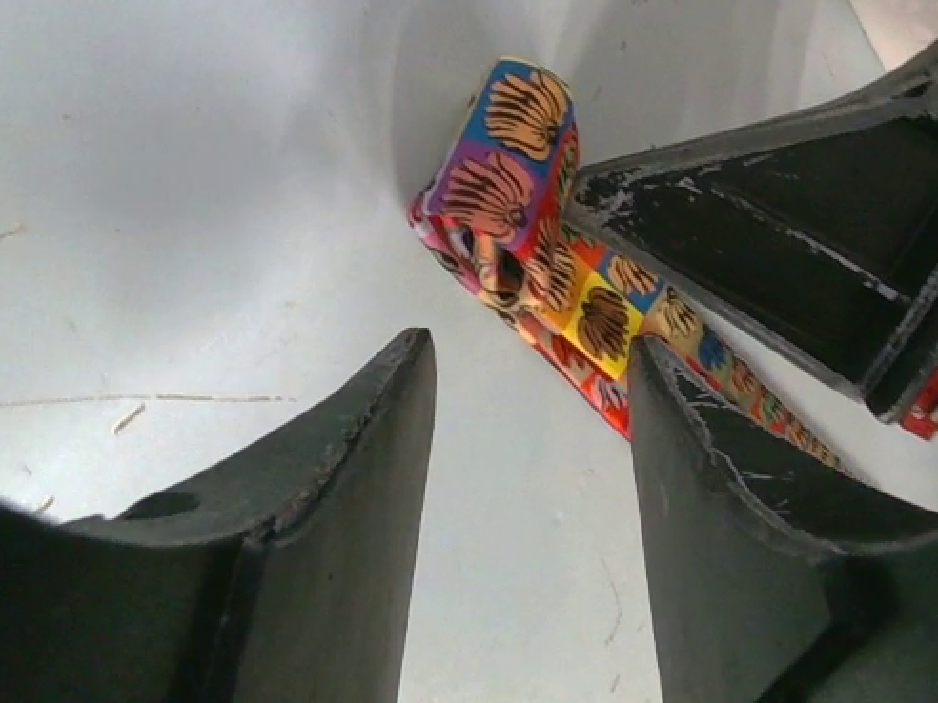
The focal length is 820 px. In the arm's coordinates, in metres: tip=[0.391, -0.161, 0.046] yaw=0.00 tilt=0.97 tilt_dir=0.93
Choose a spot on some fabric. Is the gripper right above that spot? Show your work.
Fabric: at (563, 288)
Going straight down, the gripper lands at: (399, 311)
Offset right in the picture ~ 0.036 m
Offset up in the picture ~ 0.003 m
Picture right, in the arm's axes = (cos(yaw), sin(yaw)) = (cos(0.00), sin(0.00)) = (1.000, 0.000)
Picture up, in the arm's axes = (-sin(yaw), cos(yaw)) = (0.000, 1.000)
Move = offset right * picture right + offset up * picture up = 0.036 * (1.000, 0.000) + 0.003 * (0.000, 1.000) = (0.036, 0.003) m
New position = tip + move = (0.391, -0.161) + (0.036, 0.003) = (0.427, -0.158) m
Distance to move = sqrt(0.036**2 + 0.003**2) = 0.036 m
Lined up (within 0.02 m)? 0.036 >= 0.02, so no
